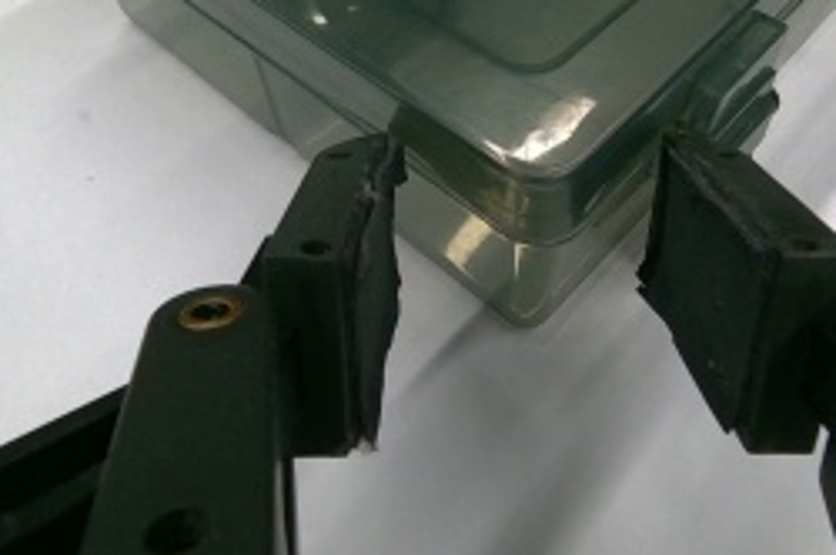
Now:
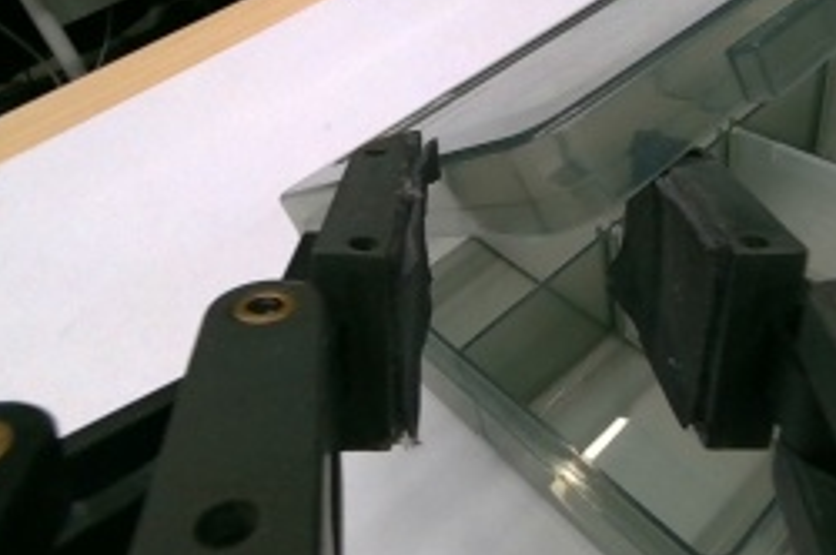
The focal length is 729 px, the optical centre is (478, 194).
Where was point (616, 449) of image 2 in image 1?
hidden
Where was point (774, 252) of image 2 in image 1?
on the gripper
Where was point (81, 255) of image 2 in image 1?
out of view
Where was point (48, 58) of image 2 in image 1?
out of view
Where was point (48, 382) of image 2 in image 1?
out of view
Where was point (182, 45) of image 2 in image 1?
out of view
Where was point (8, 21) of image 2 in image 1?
out of view
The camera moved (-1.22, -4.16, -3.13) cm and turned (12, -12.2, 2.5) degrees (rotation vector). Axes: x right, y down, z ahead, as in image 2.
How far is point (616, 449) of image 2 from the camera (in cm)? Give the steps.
In image 1: hidden, so can't triangulate
Estimated depth ~ 17.4 cm
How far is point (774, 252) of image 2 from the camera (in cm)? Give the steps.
In image 1: it moves with the camera, so can't triangulate
Estimated depth ~ 7.6 cm
